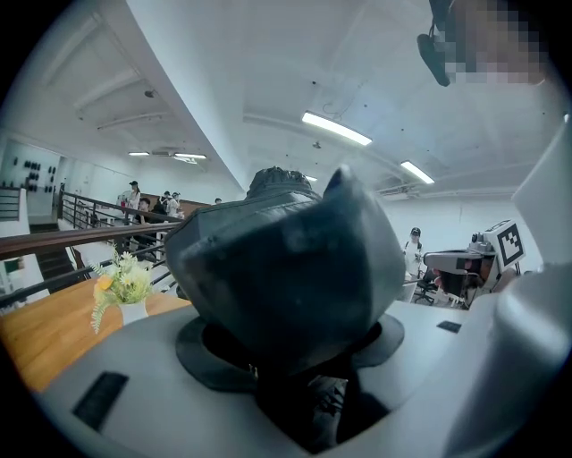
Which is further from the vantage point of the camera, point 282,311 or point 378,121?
point 378,121

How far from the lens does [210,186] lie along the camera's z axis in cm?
509.0

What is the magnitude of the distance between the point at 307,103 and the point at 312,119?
90.2 cm

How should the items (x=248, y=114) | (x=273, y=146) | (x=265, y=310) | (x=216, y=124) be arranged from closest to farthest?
1. (x=265, y=310)
2. (x=216, y=124)
3. (x=248, y=114)
4. (x=273, y=146)

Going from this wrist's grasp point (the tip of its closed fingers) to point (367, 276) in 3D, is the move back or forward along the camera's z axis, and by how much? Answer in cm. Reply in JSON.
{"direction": "back", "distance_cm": 3.5}

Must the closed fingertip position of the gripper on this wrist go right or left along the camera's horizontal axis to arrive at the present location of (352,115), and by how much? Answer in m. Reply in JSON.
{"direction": "right", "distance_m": 1.327}

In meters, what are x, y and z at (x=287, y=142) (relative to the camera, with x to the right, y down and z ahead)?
(0.006, -2.463, 3.573)

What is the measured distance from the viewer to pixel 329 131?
106.08 inches

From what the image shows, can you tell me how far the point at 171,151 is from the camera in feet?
12.12

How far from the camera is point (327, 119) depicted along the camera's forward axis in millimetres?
1660

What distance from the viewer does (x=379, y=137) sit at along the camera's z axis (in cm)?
247.7

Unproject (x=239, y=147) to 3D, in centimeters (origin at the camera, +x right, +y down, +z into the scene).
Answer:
(-116.3, -197.6, 296.1)

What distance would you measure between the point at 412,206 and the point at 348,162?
10.037ft

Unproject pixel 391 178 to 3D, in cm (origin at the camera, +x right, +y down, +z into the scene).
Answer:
(370.6, -172.2, 393.9)

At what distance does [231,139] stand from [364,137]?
2414mm

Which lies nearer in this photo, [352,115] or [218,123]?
[218,123]

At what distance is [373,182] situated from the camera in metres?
4.75

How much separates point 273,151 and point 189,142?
114.66 inches

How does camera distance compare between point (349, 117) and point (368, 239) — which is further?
point (349, 117)

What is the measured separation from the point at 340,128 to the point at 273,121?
1700 mm

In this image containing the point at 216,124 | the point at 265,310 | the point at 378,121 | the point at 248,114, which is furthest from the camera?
the point at 248,114

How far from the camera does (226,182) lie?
17.165 feet

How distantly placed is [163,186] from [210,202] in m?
2.30

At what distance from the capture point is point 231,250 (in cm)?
7.2

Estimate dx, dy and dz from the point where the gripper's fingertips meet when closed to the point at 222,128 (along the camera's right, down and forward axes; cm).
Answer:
(-104.1, -164.6, 166.7)

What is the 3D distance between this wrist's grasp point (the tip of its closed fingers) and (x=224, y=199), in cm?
593.9

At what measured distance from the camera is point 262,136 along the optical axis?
337.8cm
